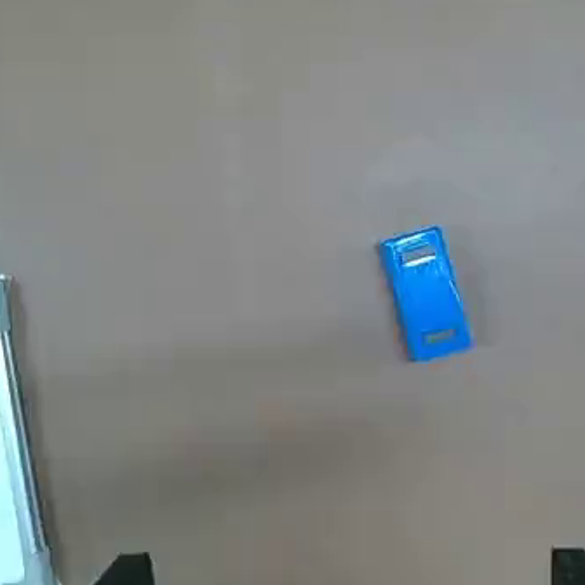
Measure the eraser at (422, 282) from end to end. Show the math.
Physical size ≈ 10.9 cm
Opposite edges: (408, 232), (443, 356)
Apparent size = √((443 − 408)² + (356 − 232)²) = 129 px
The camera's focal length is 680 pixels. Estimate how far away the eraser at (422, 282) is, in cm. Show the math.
Distance = focal length × physical size ÷ apparent size = 680 × 10.9 ÷ 129 = 57.5 cm
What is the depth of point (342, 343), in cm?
60.5
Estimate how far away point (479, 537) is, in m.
0.623
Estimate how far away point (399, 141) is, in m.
0.589
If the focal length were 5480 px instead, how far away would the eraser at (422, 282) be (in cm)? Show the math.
Distance = focal length × physical size ÷ apparent size = 5480 × 10.9 ÷ 129 = 463.0 cm
